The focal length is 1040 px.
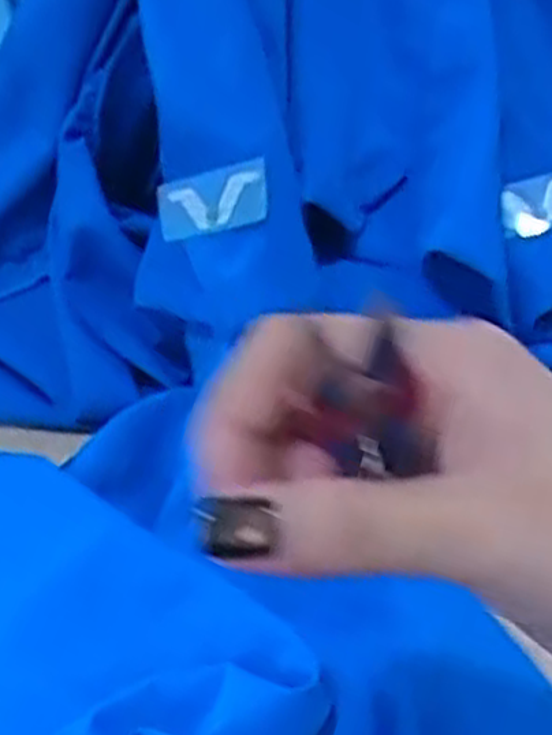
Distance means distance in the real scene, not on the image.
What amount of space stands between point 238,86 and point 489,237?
12.2 centimetres

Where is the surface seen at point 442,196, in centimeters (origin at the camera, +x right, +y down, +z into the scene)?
(7.5, -7.6, 47.7)

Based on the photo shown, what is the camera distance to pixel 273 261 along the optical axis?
456mm

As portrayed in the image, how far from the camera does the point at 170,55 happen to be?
44.4 cm

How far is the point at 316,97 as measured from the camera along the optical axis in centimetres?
47.2

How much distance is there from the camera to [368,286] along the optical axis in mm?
473

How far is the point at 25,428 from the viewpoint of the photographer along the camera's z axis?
55.8cm

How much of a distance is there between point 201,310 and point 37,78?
0.505 feet

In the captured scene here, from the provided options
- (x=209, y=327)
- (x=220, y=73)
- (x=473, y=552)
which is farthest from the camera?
(x=209, y=327)

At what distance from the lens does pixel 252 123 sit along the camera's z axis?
0.44m

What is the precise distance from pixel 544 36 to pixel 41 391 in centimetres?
30.1

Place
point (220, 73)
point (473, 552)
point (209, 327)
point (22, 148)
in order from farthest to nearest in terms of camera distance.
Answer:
point (22, 148) > point (209, 327) > point (220, 73) > point (473, 552)

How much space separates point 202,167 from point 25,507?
0.16 metres

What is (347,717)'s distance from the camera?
0.37 metres

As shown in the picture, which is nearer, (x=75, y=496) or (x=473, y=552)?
(x=473, y=552)

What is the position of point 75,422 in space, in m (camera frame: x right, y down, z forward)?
(-0.103, 0.030, 0.547)

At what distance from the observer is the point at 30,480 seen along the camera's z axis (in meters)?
0.46

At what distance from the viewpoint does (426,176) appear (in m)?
0.48

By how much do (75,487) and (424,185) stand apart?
0.675ft

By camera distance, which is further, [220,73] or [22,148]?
[22,148]

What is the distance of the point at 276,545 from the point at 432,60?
339 millimetres

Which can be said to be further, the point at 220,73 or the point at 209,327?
the point at 209,327

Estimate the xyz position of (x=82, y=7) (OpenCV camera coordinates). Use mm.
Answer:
(-87, -163, 511)
